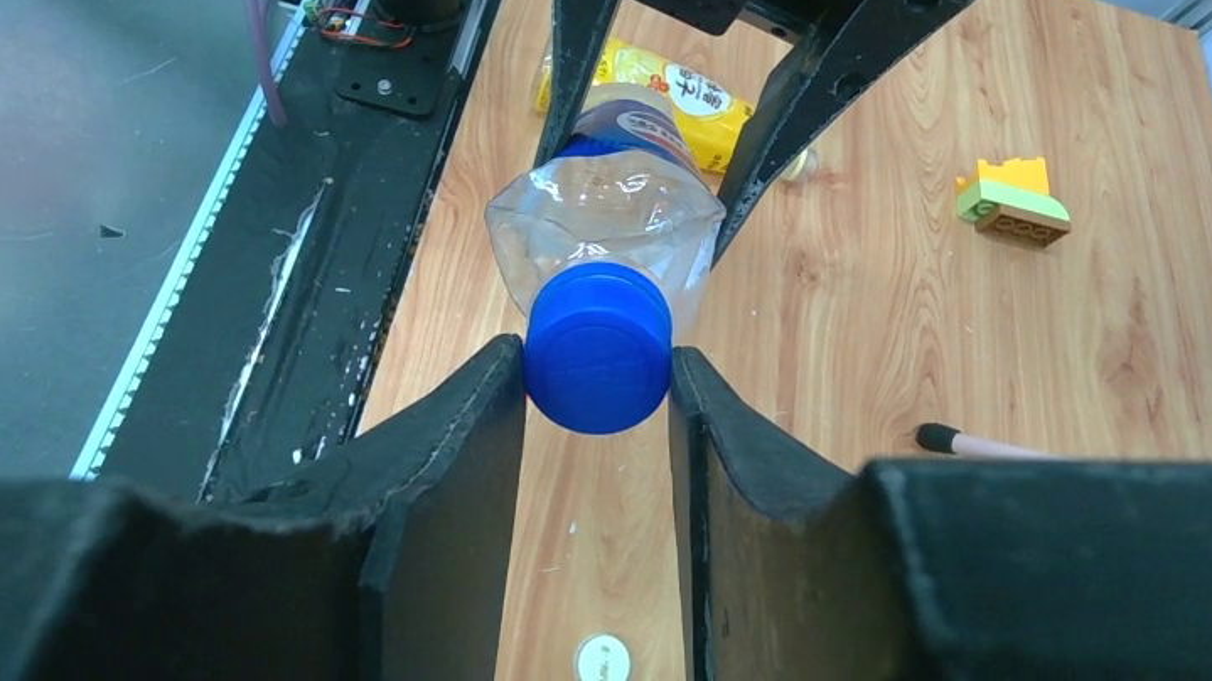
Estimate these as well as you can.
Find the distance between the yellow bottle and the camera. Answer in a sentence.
I'd estimate 51.4 centimetres.
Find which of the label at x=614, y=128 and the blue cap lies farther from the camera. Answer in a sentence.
The label is farther.
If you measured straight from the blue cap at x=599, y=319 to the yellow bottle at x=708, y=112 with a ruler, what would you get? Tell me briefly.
approx 40.0 centimetres
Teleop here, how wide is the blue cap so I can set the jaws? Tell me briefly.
About 2.8 centimetres across.
